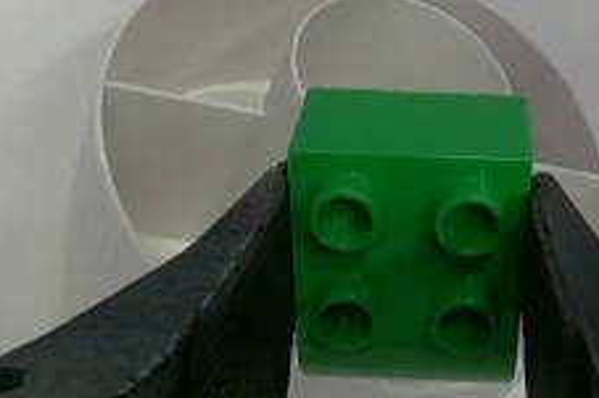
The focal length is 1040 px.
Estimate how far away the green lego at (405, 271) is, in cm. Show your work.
Real span ~ 3.9 cm
Endpoints: (402, 374), (413, 92)
Span in the image = sqrt((413 - 402)**2 + (374 - 92)**2) = 282 px
Depth = focal length * real span / span in the image = 1040 * 3.9 / 282 = 14.4 cm
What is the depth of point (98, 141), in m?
0.25
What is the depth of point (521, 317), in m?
0.14
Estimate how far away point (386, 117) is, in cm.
14.0
